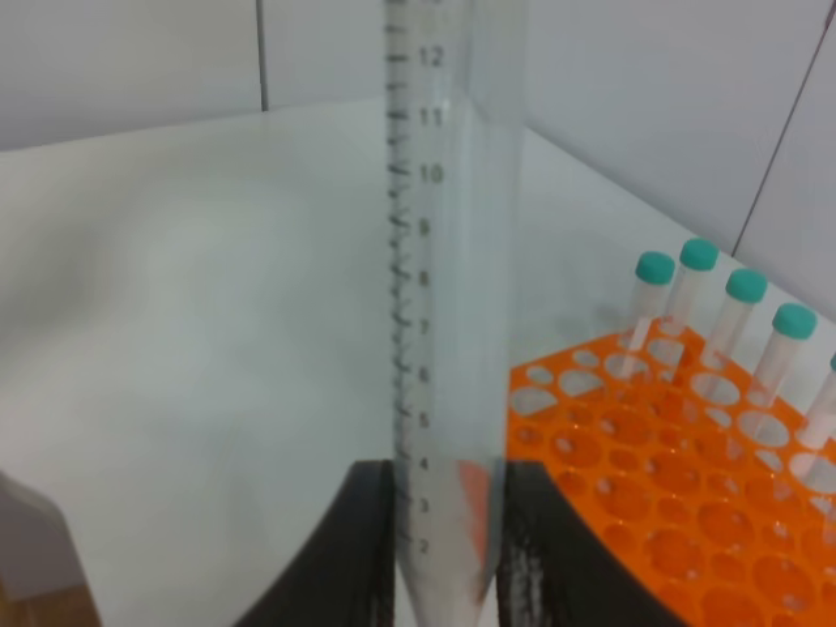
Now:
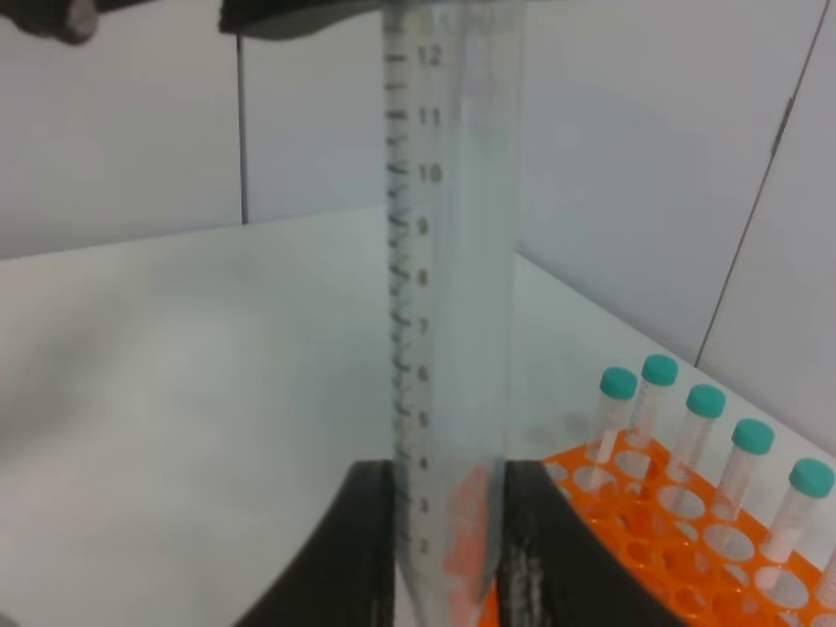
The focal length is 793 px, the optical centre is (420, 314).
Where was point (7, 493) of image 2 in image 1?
[35, 379]
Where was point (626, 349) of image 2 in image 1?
[662, 234]
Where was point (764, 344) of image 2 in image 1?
[806, 230]
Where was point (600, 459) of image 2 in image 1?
[632, 346]
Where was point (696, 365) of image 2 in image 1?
[733, 253]
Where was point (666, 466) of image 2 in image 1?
[701, 354]
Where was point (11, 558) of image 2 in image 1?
[42, 442]
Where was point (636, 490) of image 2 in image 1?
[669, 377]
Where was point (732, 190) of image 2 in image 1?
[780, 64]
